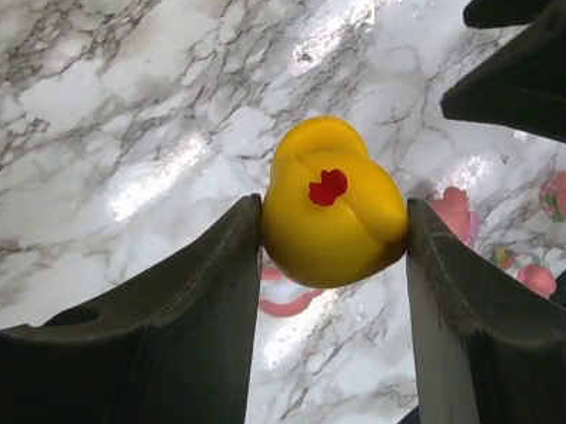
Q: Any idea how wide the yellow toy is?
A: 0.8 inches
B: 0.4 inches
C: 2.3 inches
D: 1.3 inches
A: D: 1.3 inches
